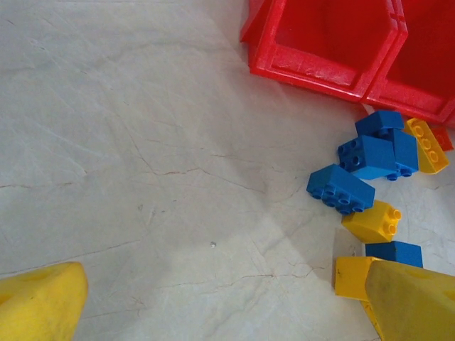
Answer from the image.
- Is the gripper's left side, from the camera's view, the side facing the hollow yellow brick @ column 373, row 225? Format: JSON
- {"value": "no"}
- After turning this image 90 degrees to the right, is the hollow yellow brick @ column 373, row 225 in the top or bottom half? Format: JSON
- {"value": "bottom"}
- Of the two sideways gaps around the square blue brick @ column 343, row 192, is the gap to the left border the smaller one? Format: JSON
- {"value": "no"}
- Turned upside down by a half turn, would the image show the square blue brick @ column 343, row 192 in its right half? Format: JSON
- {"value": "no"}
